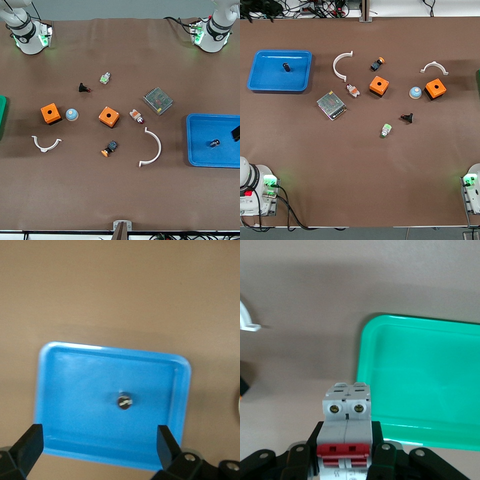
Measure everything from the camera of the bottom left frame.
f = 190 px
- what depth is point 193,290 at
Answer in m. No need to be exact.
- About 0.43 m.
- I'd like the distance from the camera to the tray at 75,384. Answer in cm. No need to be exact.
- It's about 46 cm away.
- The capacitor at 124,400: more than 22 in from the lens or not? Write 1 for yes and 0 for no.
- 0
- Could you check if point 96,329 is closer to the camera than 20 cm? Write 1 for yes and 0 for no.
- 0
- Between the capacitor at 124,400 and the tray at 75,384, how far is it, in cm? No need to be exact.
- 13 cm
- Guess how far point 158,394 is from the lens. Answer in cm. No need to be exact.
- I'd say 45 cm.
